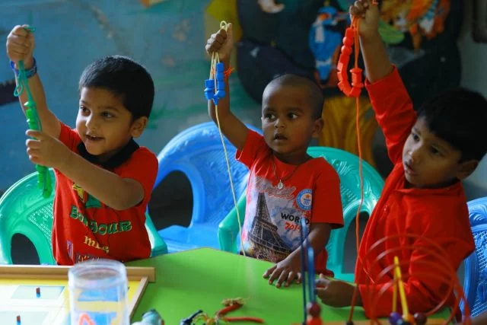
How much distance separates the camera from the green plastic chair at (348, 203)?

Maybe 2.90 m.

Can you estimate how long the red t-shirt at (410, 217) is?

Estimated 0.55 m.

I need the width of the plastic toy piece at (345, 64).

Something like 0.06 m.

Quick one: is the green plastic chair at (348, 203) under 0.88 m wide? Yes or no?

yes

